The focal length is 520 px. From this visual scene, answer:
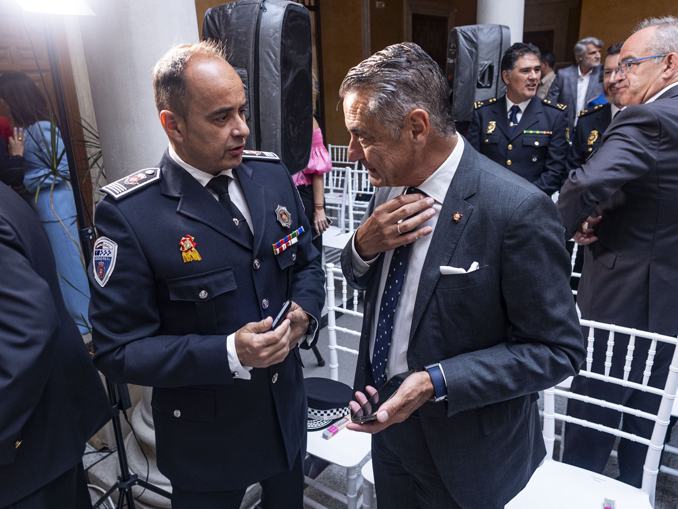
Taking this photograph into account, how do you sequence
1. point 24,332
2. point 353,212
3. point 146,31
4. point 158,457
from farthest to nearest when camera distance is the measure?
point 353,212 > point 146,31 > point 158,457 > point 24,332

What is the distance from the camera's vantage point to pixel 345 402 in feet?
6.70

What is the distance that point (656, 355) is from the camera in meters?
1.96

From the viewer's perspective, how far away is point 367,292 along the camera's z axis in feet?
4.25

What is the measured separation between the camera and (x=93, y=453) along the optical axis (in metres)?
2.60

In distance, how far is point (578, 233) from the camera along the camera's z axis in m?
2.04

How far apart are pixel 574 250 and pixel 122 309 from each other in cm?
246

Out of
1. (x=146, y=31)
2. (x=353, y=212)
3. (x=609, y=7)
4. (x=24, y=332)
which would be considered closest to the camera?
(x=24, y=332)

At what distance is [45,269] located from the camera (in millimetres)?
1314

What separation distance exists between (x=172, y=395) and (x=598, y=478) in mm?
1332

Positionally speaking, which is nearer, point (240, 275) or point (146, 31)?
point (240, 275)

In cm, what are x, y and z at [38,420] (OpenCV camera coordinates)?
(-74, 41, 130)

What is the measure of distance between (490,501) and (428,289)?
51cm

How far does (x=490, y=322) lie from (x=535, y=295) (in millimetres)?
120

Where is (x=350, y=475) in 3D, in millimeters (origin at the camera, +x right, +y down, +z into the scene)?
(42, 769, 1819)

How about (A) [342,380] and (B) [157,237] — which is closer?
(B) [157,237]

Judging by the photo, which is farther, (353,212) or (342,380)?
(353,212)

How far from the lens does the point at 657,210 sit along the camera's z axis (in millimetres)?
1816

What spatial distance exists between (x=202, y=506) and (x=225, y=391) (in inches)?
12.8

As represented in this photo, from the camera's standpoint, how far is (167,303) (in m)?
1.28

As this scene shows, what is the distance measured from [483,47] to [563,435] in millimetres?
3090

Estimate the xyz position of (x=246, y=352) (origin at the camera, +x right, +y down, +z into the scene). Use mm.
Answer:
(-211, 224, 1196)

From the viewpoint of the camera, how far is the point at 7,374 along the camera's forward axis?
1.12 metres
